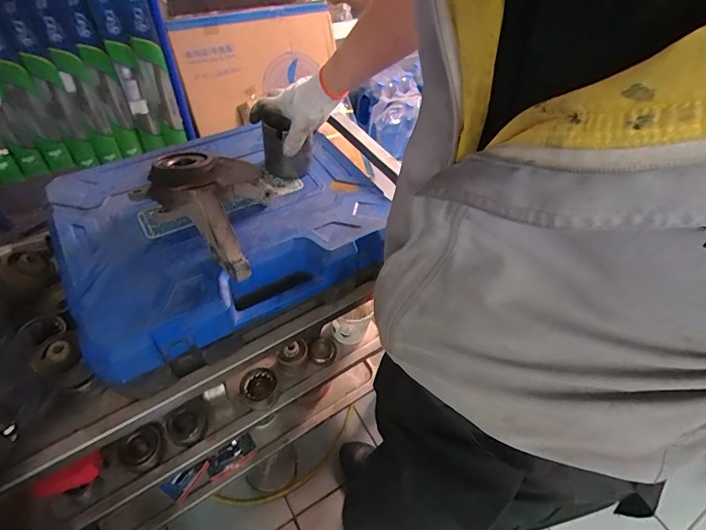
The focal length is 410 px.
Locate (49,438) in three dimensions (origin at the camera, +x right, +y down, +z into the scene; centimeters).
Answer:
(-42.9, 24.5, 57.3)

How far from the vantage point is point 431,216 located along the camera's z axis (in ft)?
0.912

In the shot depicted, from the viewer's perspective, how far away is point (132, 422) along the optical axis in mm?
597

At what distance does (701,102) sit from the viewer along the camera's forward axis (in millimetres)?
113

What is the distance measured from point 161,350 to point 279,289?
187 millimetres

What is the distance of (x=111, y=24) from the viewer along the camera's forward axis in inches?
49.07

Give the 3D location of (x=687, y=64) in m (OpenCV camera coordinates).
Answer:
(0.091, -0.054, 0.110)

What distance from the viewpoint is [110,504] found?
0.777 metres

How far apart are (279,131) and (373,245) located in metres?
0.244

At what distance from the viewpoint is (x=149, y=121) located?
1520 mm

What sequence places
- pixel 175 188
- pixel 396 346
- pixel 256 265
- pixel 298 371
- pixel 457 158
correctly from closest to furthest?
1. pixel 457 158
2. pixel 396 346
3. pixel 175 188
4. pixel 256 265
5. pixel 298 371

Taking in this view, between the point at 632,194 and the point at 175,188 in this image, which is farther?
the point at 175,188

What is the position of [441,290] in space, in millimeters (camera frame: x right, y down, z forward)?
(67, 20, 308)

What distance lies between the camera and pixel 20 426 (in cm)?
56.2

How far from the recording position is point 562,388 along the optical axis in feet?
0.926

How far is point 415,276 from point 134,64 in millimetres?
1431

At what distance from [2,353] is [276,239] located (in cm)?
43.3

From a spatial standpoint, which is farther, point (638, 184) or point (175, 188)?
point (175, 188)

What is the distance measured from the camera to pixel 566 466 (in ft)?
1.076

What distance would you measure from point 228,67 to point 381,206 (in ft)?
4.847

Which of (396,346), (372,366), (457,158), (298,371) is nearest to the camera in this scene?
(457,158)

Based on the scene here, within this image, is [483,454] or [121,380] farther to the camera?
[121,380]

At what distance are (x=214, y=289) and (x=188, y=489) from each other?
28.98 inches
